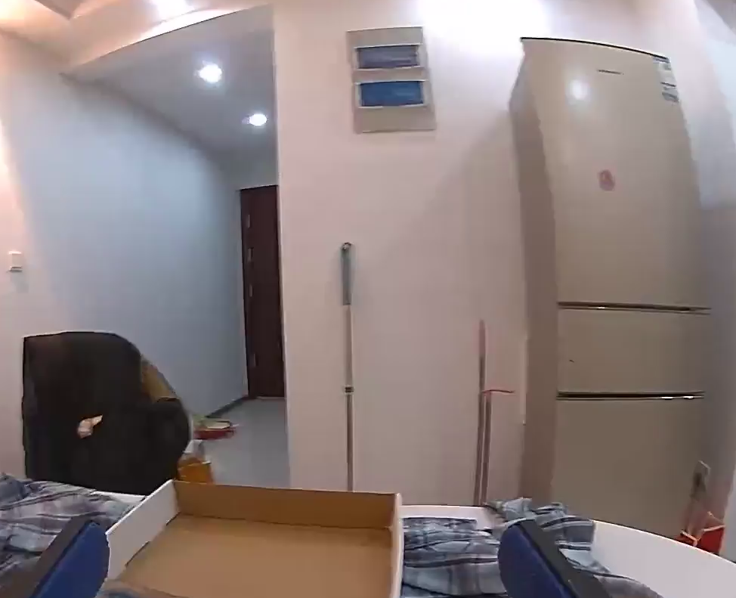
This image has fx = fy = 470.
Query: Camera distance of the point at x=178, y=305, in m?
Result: 3.326 m.
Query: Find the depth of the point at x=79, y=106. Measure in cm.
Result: 218.3 cm.
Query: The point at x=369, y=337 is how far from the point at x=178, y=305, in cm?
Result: 213.0 cm.
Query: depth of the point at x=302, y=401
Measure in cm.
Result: 177.4 cm.
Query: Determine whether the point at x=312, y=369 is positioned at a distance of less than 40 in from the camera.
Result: Nope.
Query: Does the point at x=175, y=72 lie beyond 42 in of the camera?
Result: Yep.
